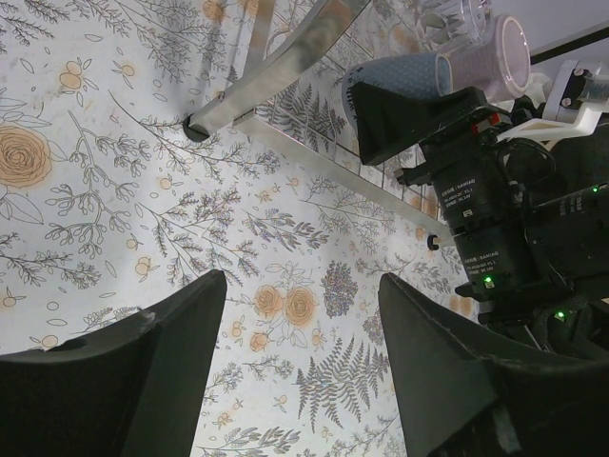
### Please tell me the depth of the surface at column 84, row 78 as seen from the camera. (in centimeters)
26.0 centimeters

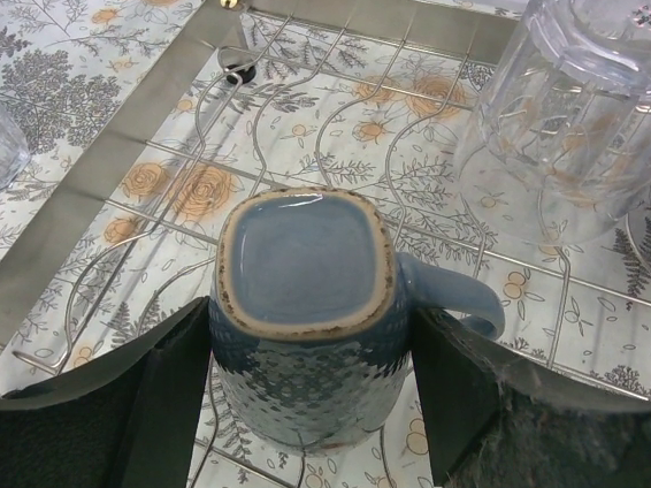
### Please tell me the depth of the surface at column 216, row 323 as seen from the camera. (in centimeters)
10.8 centimeters

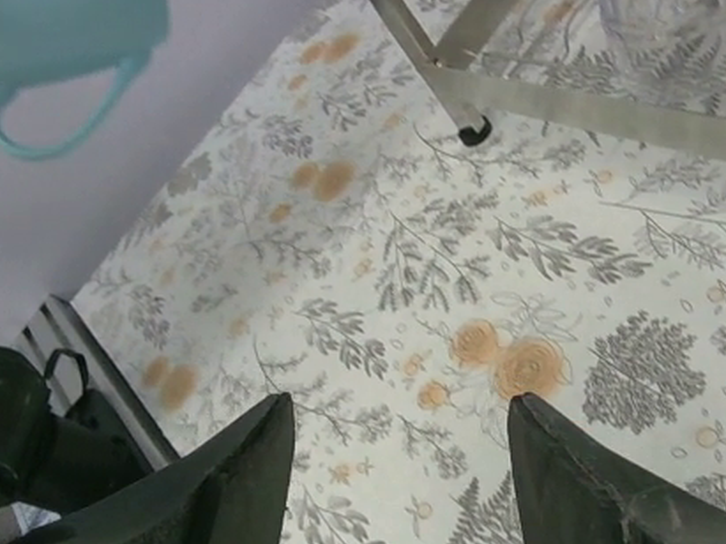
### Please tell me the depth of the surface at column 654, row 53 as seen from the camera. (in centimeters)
32.1 centimeters

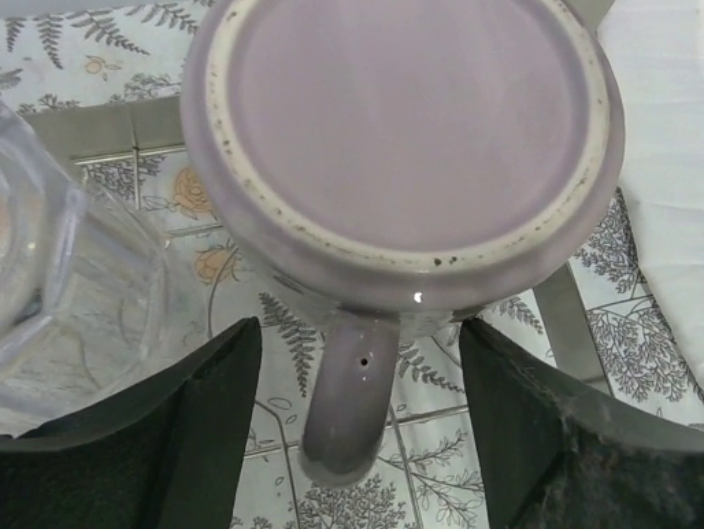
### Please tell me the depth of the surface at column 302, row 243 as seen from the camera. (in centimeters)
10.6 centimeters

